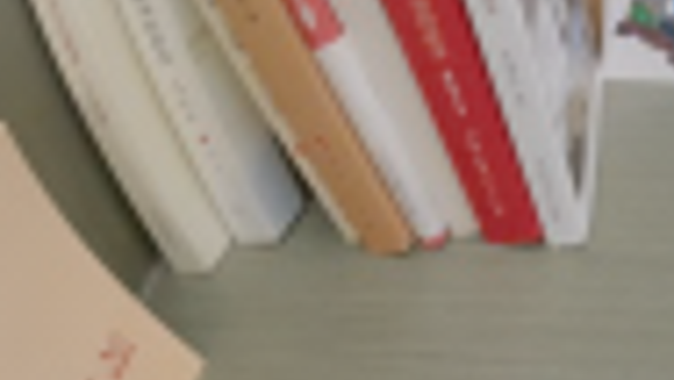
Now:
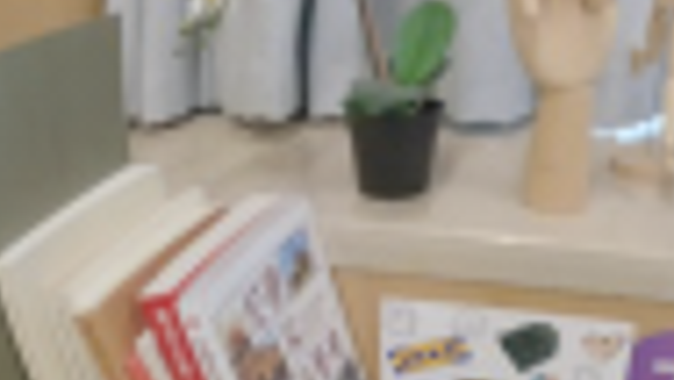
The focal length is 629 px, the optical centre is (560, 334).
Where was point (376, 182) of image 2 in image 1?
out of view
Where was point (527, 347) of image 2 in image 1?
out of view
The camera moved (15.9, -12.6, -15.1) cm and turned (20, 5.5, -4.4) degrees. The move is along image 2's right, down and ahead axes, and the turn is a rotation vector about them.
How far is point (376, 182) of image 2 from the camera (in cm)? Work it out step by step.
Match in image 1: out of view, so can't triangulate
Estimated depth ≈ 50.4 cm
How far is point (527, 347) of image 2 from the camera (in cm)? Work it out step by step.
Match in image 1: out of view, so can't triangulate
Estimated depth ≈ 51.6 cm
